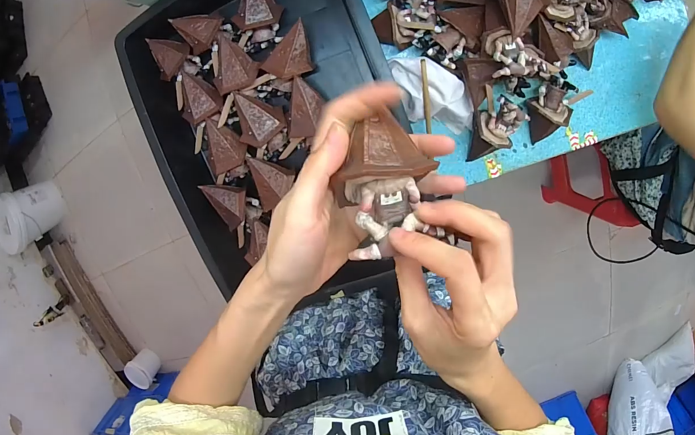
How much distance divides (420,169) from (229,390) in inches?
9.69

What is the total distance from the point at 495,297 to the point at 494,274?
14 mm

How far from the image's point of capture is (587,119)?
1.367ft

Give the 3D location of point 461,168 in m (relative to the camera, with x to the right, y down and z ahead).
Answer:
(0.159, -0.069, 0.471)

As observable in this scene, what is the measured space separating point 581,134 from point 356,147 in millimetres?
412

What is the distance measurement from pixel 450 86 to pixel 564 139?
20.6 cm

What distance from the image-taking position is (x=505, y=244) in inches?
6.99

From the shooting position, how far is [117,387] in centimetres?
144.9

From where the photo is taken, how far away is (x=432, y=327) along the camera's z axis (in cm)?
20.5

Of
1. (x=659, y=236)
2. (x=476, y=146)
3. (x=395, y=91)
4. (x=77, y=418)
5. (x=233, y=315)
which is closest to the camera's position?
(x=395, y=91)

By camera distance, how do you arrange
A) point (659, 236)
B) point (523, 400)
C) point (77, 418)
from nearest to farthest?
1. point (523, 400)
2. point (659, 236)
3. point (77, 418)

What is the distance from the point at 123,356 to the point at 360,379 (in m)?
1.678

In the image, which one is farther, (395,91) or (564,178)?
(564,178)

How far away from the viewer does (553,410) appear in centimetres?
128.5

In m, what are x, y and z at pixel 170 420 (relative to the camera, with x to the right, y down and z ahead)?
(-0.154, 0.171, 0.238)

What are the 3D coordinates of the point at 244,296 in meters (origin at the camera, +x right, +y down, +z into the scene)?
(-0.071, 0.053, 0.230)

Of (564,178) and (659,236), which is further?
(564,178)

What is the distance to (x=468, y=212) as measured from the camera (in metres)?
0.184

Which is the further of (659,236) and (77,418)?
(77,418)

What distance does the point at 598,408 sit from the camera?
1.295 m

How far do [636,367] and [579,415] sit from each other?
1.249ft

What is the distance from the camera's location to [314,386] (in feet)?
1.237

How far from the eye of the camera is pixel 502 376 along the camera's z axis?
24.5 cm
